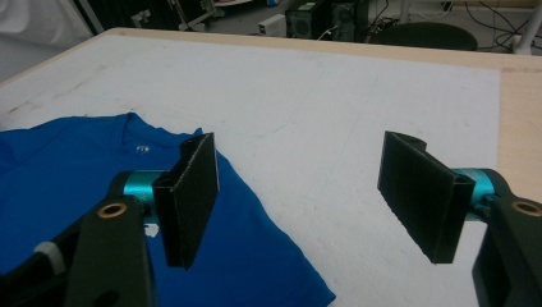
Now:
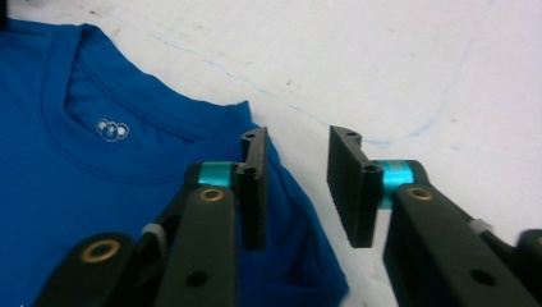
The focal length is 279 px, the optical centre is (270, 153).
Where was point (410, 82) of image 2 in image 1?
[277, 112]
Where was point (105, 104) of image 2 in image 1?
[139, 141]
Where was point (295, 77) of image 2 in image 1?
[226, 119]
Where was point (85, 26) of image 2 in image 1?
[129, 113]
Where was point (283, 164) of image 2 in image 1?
[217, 150]
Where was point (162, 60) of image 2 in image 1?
[166, 122]
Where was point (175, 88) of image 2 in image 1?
[171, 132]
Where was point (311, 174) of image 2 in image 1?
[229, 152]
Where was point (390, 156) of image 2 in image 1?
[264, 140]
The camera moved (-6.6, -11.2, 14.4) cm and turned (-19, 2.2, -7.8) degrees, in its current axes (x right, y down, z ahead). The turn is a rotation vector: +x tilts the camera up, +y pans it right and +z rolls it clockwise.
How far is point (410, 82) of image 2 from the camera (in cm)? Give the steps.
Same point in image 1: (277, 112)
Lens distortion: small
Without the rotation = (277, 112) rotated by (19, -2.2, 7.8) degrees = (279, 10)
Disparity in x = 279 - 410 = -131 px
Pixels from centre = 279 - 270 = 9 px
Depth = (focal length × move right - pixels from centre × move ahead) / disparity = (279 × (-6.6) - 9 × 14.4) / (-131) = (-1841.4 - 129.6) / (-131) = -1971 / (-131) = 15.0 cm
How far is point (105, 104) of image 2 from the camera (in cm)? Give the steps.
Same point in image 1: (139, 141)
Lens distortion: small
Without the rotation = (139, 141) rotated by (19, -2.2, 7.8) degrees = (123, 21)
Disparity in y = 21 - 104 = -83 px
Pixels from centre = 21 - 153 = -132 px
Depth = (focal length × move down - pixels from centre × move ahead) / disparity = (279 × (-11.2) - (-132) × 14.4) / (-83) = (-3124.8 - (-1900.8)) / (-83) = -1224 / (-83) = 14.7 cm
